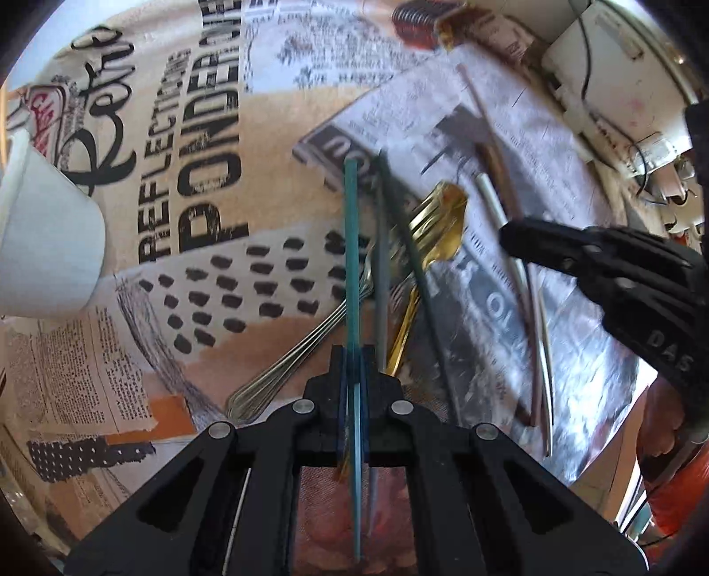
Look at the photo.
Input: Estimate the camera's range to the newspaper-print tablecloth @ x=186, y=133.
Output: 13.3 cm
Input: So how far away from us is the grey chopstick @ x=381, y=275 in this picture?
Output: 14.2 cm
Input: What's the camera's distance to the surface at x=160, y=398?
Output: 11.0 cm
